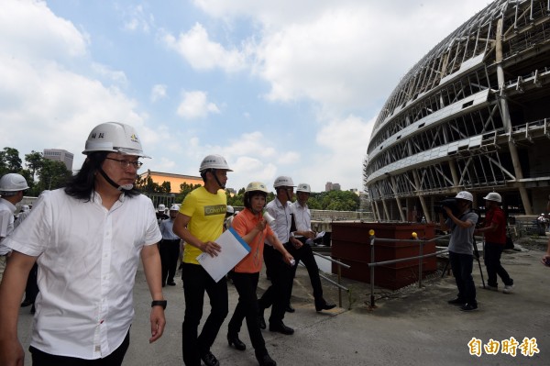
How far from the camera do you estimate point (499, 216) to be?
612 centimetres

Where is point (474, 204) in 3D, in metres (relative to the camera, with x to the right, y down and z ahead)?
(21.38, 2.26, 30.88)

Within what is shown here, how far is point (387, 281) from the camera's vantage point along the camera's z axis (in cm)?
653

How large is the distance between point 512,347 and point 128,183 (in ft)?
15.7

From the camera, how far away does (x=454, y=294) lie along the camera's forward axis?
585cm

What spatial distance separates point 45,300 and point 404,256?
6.85m

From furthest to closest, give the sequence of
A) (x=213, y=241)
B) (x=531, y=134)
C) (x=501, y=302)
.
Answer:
(x=531, y=134), (x=501, y=302), (x=213, y=241)

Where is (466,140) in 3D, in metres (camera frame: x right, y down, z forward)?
(19.41, -4.28, 29.23)

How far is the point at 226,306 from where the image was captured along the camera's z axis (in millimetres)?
3039

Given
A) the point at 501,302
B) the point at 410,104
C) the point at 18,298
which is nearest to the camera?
the point at 18,298

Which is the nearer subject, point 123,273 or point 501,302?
point 123,273

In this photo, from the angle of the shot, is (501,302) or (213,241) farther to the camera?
(501,302)

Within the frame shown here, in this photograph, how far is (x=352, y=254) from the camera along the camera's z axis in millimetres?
7449

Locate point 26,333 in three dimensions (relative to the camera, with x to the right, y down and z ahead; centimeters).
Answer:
(-337, 204, 390)

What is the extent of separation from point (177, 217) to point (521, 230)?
71.2 feet

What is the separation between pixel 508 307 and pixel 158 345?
5852mm

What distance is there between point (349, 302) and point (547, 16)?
3096 cm

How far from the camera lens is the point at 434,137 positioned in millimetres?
33625

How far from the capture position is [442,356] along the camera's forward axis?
3.41 m

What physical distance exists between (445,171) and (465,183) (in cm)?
451

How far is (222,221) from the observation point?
342cm

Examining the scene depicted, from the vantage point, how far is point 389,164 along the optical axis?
147 feet

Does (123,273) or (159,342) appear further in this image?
(159,342)
